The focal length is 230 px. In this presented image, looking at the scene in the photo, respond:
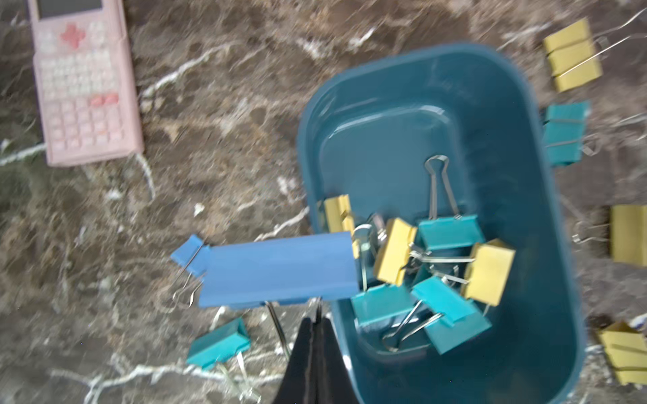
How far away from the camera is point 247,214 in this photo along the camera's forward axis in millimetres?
217

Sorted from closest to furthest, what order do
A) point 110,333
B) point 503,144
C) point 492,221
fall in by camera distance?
1. point 503,144
2. point 492,221
3. point 110,333

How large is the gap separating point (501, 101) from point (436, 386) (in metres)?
0.217

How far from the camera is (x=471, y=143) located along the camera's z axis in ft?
0.647

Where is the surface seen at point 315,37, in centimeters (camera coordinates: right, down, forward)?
(0.0, -14.8, 21.8)

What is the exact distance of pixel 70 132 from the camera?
7.89 inches

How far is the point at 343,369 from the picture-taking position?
66 mm

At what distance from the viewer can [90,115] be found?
7.93 inches

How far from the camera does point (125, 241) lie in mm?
217

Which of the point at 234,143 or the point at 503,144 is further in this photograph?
the point at 234,143

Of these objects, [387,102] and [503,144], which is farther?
[387,102]

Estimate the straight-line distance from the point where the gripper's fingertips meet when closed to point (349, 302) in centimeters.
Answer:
12.6

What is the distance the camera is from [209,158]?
217mm

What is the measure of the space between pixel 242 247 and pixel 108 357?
0.828 ft

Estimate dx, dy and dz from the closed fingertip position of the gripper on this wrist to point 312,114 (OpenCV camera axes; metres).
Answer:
(-0.003, -0.106, 0.058)

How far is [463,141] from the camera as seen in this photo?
0.674 feet

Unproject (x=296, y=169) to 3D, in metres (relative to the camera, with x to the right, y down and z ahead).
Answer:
(-0.019, -0.029, 0.217)

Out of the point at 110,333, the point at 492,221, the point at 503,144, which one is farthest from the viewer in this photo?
the point at 110,333

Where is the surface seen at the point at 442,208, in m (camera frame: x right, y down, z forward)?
(0.119, 0.006, 0.213)

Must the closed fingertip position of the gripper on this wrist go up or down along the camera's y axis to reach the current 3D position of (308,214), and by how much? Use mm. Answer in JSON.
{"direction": "up", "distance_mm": 39}

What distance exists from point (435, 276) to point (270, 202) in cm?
15.7

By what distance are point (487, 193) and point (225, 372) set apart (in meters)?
0.284

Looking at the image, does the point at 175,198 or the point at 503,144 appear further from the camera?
the point at 175,198

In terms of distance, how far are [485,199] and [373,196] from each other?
0.095 m

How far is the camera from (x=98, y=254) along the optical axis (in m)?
0.217

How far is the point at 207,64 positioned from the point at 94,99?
0.101 metres

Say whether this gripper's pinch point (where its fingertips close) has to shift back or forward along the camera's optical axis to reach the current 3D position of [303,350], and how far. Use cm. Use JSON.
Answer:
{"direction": "back", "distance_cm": 2.1}
